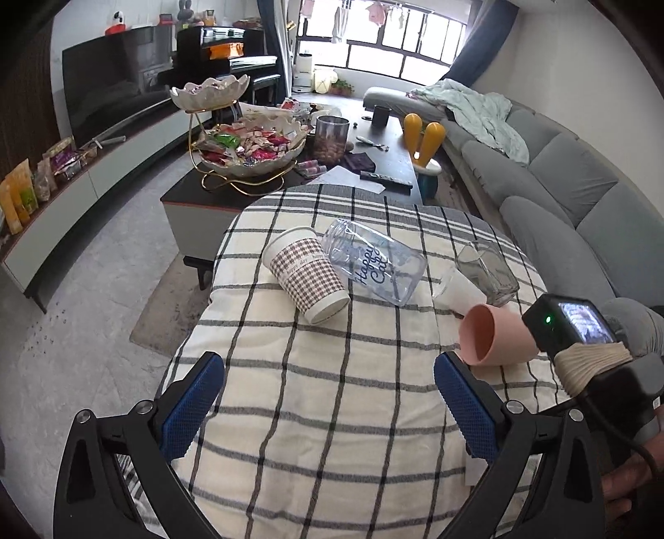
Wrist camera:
lens-to-snack bowl at (248, 149) distance (cm): 55
camera range to the houndstooth paper cup at (305, 273) (cm): 26
depth to the surface at (301, 274) (cm): 26
distance between the surface at (501, 123) and the cloth at (332, 393) (cm): 238
the cloth at (332, 393) camera range (cm): 24
more distant of the surface at (157, 234) / the small white cup at (458, 290): surface at (157, 234)
the surface at (230, 134) compared to the surface at (277, 292), nearer: surface at (277, 292)
